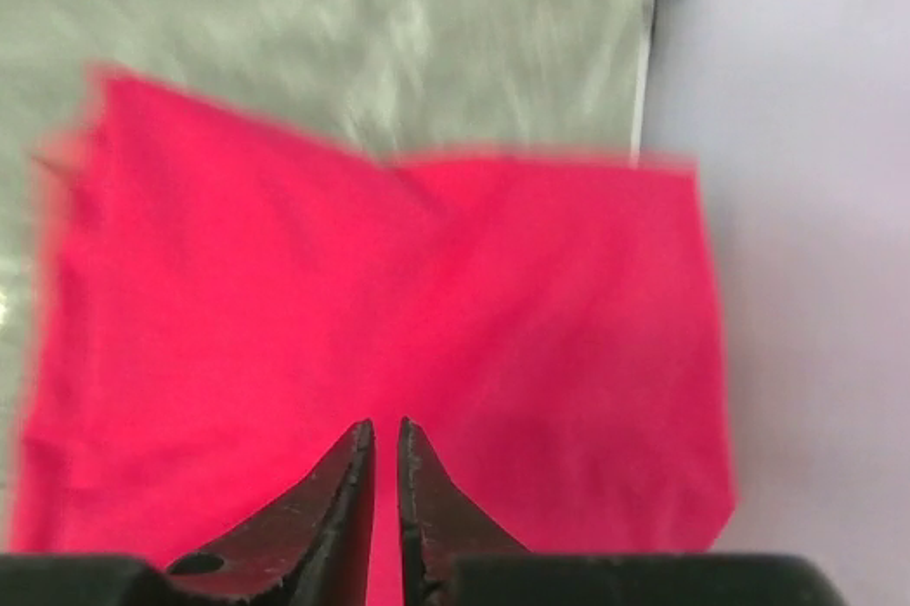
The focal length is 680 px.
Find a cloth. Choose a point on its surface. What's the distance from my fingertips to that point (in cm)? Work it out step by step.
Where the fingertips would meet: pixel (384, 439), depth ≈ 14.9 cm
Cloth: pixel (259, 288), depth ≈ 23.9 cm
Forward = object depth − fingertip depth = 23.9 − 14.9 = 9.0 cm
Right of the fingertips ≈ -4.7 cm
Down from the fingertips ≈ -4.2 cm
Total distance = √(forward² + right² + down²) = √(9.0² + (-4.7)² + (-4.2)²) = 11.0 cm
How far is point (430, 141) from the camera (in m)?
0.32
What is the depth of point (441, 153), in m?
0.32
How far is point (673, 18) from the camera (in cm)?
38.0
